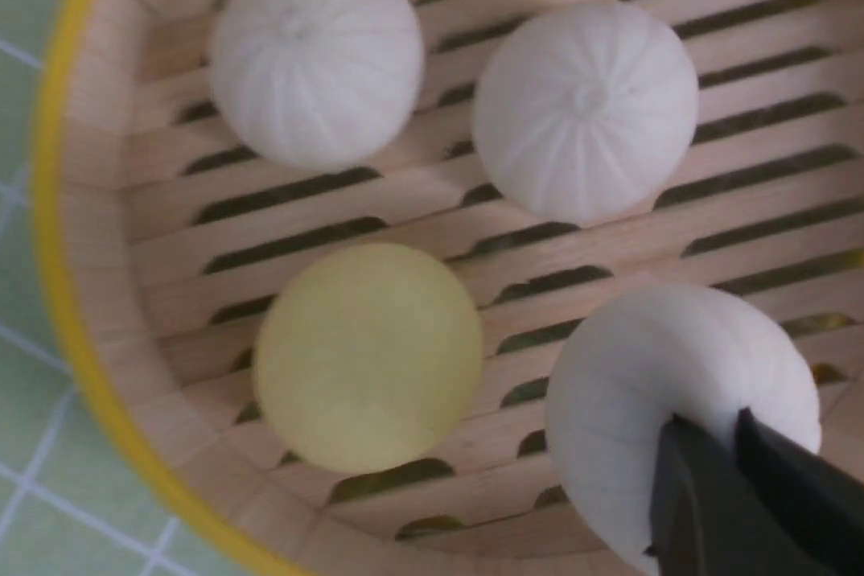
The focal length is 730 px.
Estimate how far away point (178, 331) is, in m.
0.204
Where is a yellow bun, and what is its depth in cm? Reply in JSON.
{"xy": [368, 355], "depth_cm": 16.8}
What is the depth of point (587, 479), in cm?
12.1
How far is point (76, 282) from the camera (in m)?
0.174
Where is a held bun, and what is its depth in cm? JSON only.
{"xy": [657, 376], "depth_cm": 11.3}
